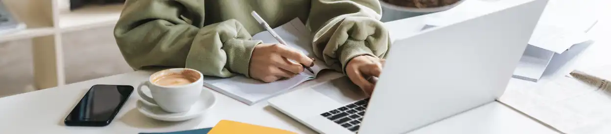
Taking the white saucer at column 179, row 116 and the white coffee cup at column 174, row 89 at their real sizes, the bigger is the white saucer.
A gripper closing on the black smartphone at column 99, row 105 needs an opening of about 0.2 feet.
